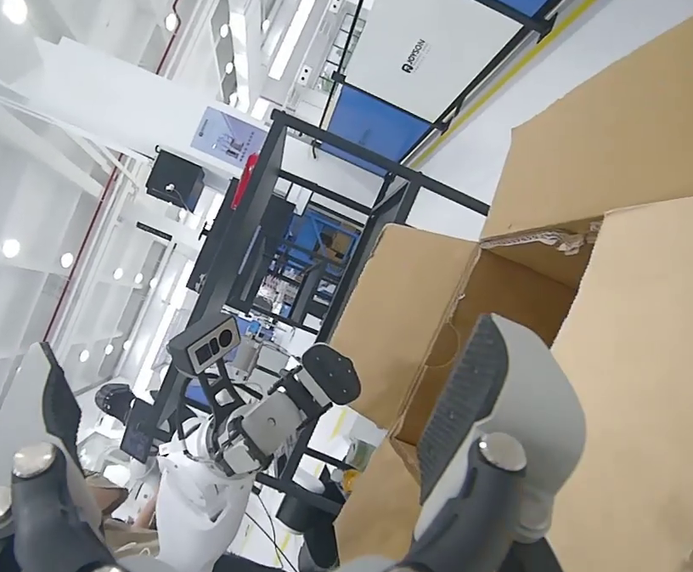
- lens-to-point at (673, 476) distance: 0.174 metres.
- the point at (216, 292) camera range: 0.914 metres.
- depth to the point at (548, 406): 0.085 metres.
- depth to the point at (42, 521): 0.060 metres.
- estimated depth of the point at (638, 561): 0.171 metres.
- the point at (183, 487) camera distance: 0.452 metres.
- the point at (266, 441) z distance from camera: 0.345 metres.
